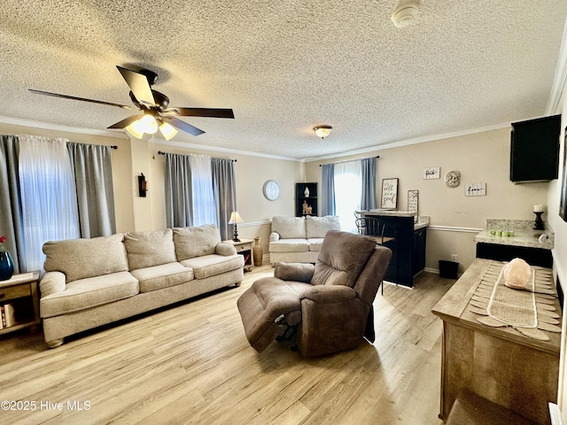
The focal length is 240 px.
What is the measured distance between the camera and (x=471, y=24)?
136 centimetres

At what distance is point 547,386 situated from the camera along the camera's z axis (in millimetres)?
1054

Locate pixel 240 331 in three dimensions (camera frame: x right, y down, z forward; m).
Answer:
(-0.45, 1.24, 2.48)

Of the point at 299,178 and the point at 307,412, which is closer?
the point at 307,412

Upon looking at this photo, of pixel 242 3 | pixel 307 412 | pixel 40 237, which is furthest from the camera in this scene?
pixel 40 237

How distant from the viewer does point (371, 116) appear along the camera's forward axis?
9.66ft

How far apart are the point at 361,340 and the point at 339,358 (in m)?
0.32

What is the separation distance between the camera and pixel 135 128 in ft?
6.88

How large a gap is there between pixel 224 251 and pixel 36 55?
2815mm

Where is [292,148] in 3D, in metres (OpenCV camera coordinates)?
(0.19, -1.28, 4.73)

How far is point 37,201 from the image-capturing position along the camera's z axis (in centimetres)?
297

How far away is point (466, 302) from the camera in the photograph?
1.40m

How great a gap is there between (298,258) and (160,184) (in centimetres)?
278

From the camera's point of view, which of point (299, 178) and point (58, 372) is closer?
point (58, 372)

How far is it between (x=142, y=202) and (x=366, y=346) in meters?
3.66

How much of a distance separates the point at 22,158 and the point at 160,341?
9.11ft

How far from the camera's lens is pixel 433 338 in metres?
2.26

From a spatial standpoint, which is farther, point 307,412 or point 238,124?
point 238,124

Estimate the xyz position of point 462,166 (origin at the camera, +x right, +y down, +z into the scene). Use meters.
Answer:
(2.81, -0.71, 3.71)

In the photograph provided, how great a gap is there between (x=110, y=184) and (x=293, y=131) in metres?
2.85

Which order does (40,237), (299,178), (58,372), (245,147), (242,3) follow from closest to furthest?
(242,3) < (58,372) < (40,237) < (245,147) < (299,178)

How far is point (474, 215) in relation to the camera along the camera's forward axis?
144 inches

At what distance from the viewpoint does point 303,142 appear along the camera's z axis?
14.1 feet
